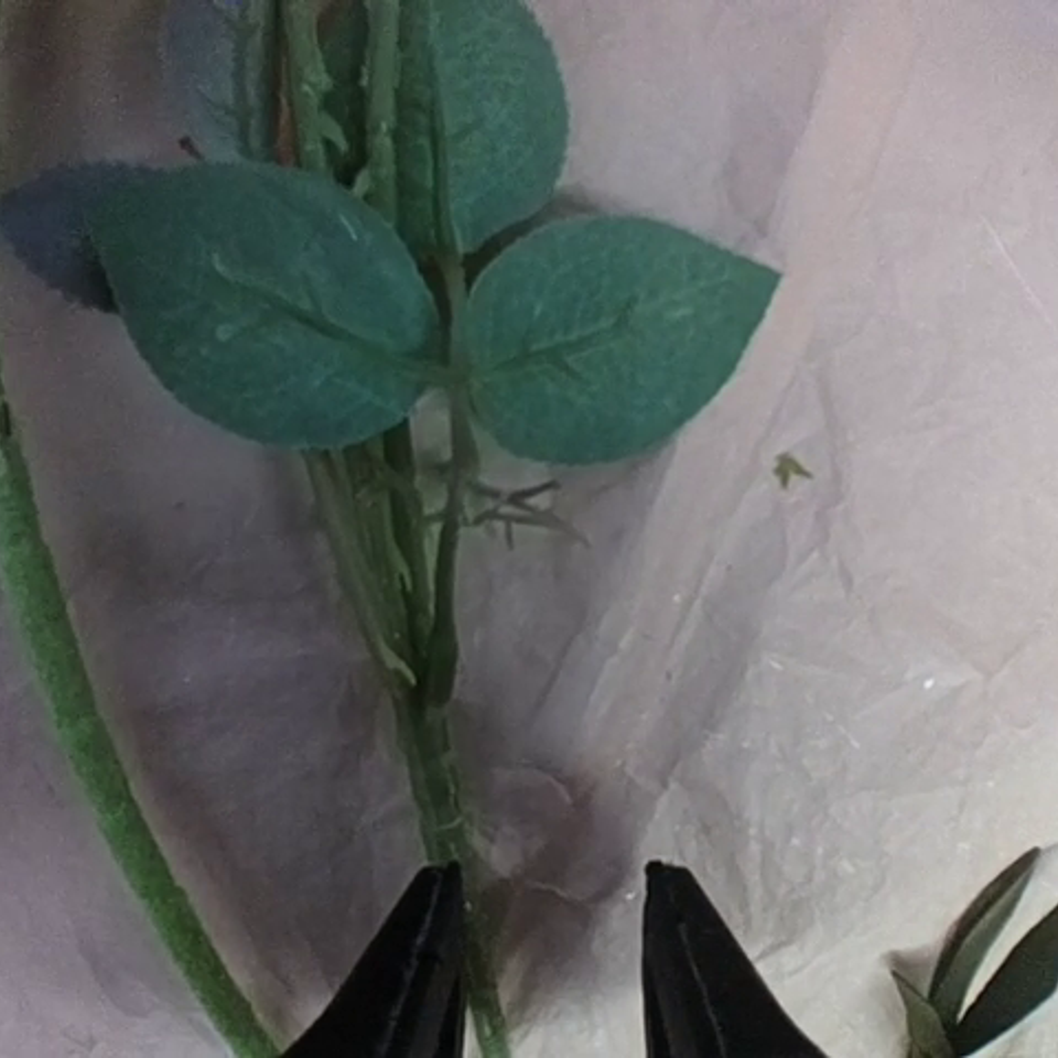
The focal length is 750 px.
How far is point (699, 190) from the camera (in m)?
0.104
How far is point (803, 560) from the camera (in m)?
0.104
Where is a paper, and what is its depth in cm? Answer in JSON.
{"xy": [865, 682], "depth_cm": 10.4}
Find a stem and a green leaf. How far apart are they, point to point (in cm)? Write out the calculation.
Stem: at (34, 589), depth ≈ 8.3 cm
Green leaf: at (611, 325), depth ≈ 9.0 cm
Difference across the image ≈ 8.3 cm
Depth difference = 9.0 - 8.3 = 0.7 cm
Straight-line distance = sqrt(difference across the image^2 + depth difference^2) = sqrt(8.3^2 + 0.7^2) = 8.3 cm
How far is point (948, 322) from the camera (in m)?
0.107
